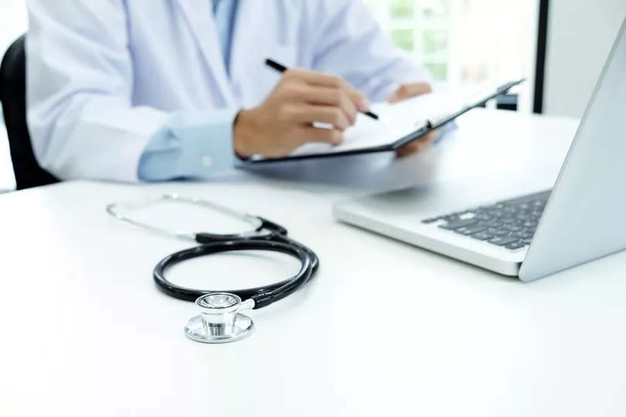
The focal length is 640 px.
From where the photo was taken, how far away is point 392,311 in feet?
1.29

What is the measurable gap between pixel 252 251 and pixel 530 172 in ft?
1.15

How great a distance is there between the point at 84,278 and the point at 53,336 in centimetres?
9

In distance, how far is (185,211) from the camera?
0.64m

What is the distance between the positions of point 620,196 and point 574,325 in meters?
0.11

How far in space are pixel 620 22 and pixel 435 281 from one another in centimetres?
20

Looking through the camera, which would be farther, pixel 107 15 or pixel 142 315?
pixel 107 15

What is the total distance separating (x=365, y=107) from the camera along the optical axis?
2.45 ft

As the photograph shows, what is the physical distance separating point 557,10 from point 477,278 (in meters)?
2.17

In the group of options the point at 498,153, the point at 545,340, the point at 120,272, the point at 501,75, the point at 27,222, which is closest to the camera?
the point at 545,340

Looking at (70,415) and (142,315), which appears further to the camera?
(142,315)

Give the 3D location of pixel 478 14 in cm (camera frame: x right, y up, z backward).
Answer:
(71, 83, -273)

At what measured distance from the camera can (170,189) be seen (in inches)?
29.1

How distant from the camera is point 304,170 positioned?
31.9 inches

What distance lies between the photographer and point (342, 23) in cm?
118

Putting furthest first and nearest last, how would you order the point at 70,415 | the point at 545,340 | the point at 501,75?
the point at 501,75 > the point at 545,340 > the point at 70,415

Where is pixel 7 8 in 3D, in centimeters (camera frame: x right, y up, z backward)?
(-114, 74, -238)

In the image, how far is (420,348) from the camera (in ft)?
1.14

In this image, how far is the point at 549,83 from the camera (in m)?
2.39

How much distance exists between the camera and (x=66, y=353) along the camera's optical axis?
35 centimetres

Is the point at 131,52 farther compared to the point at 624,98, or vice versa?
the point at 131,52

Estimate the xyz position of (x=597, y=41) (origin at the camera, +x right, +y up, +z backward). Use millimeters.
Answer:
(989, 580, -2219)

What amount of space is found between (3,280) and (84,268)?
0.06 metres
